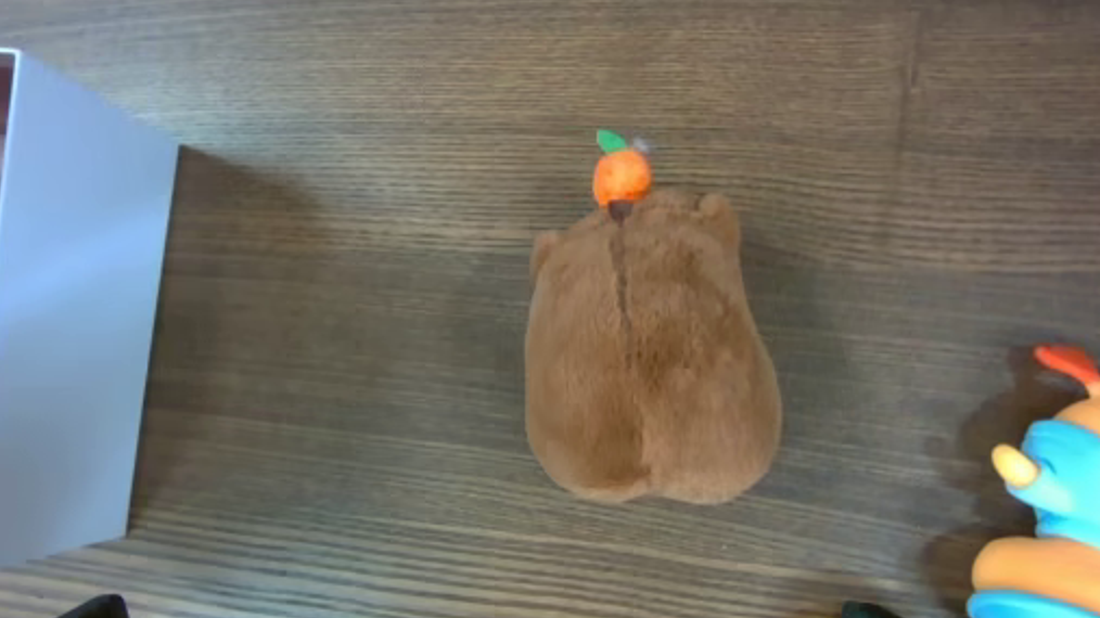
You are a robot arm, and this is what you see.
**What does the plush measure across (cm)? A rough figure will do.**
7

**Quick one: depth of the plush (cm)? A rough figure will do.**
20

